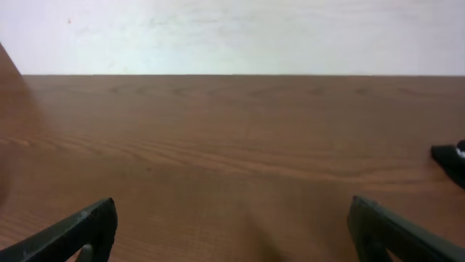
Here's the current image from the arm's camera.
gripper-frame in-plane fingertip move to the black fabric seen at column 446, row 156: right by 28.8 cm; down by 9.1 cm
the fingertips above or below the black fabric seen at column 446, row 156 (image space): below
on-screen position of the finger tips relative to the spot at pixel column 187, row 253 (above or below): above
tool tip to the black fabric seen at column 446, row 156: 36.3 cm
